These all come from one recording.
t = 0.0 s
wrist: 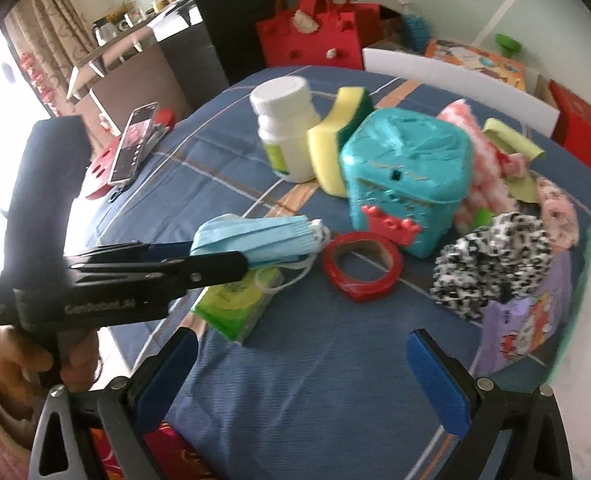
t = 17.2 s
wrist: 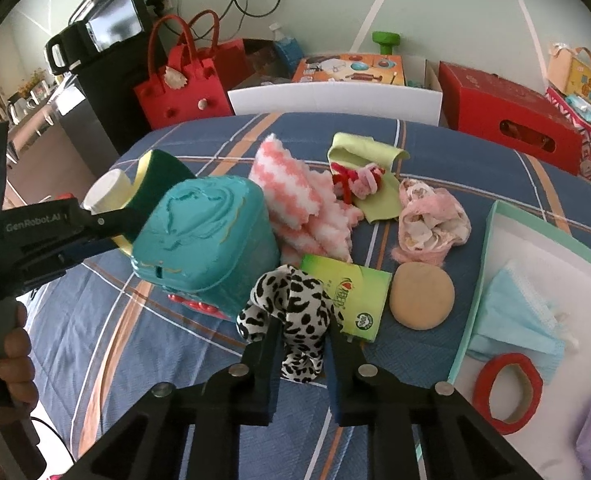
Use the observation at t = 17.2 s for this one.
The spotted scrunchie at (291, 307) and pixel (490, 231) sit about 167 mm from each other.
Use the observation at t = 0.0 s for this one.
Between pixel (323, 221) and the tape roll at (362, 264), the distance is 55 mm.
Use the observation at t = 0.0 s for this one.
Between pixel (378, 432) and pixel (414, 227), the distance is 135 mm.
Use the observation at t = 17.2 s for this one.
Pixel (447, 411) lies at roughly 50 mm from the camera.
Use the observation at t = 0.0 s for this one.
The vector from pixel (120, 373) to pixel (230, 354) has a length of 133 mm.
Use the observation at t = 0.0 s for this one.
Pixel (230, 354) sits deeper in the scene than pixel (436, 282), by 23 mm.
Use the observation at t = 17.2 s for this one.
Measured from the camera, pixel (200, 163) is 334 mm away.
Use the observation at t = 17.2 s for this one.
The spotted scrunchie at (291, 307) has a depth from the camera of 100 mm.
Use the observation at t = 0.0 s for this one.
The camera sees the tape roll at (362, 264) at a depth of 189 mm.
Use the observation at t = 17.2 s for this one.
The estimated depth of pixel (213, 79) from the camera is 435 mm.
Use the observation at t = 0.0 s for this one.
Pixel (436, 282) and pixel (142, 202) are 355 mm apart.
